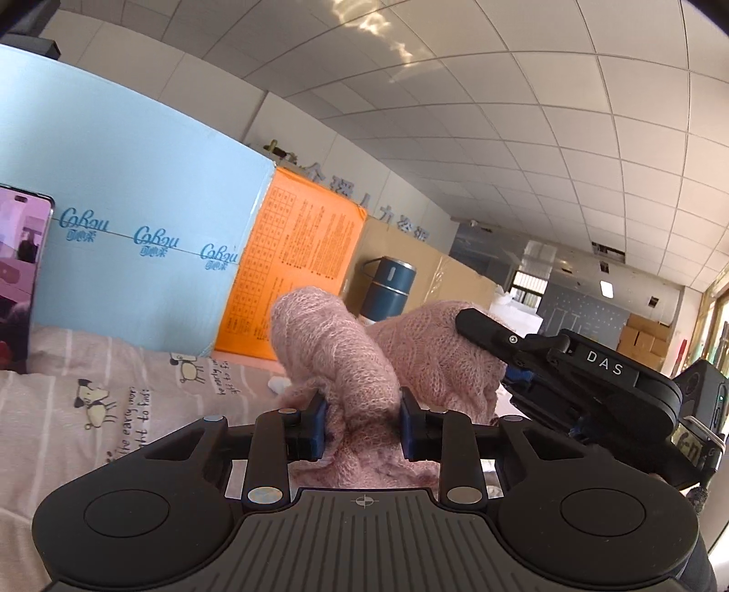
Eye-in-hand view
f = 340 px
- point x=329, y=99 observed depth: 10.7 ft
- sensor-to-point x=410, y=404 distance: 0.4 ft
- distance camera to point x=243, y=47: 7.9 ft
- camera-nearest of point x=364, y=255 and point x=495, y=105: point x=364, y=255
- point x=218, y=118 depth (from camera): 10.3 ft
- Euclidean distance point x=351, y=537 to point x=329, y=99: 13.3 ft
